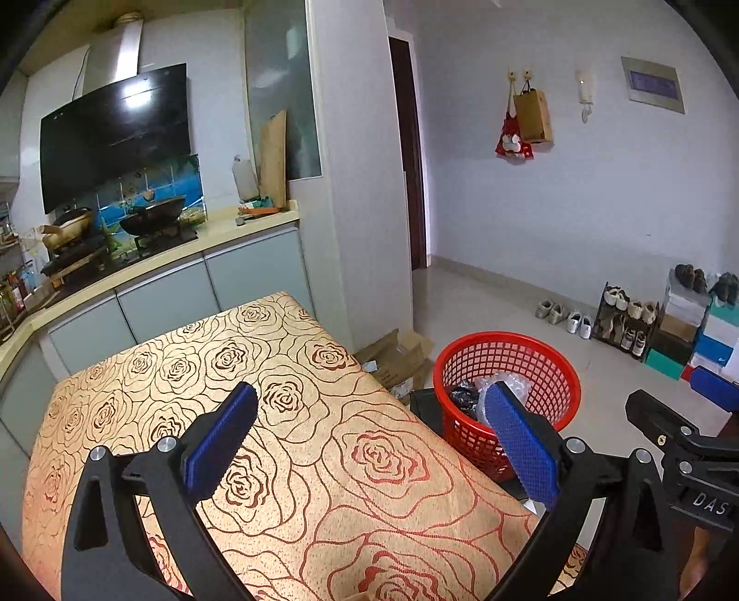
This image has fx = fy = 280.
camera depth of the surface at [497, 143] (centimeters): 154
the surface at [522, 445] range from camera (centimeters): 8
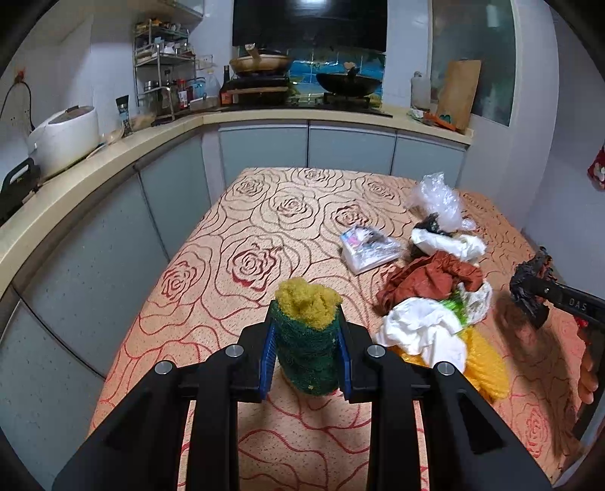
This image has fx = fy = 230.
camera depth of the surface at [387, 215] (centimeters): 37
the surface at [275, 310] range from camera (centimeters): 10
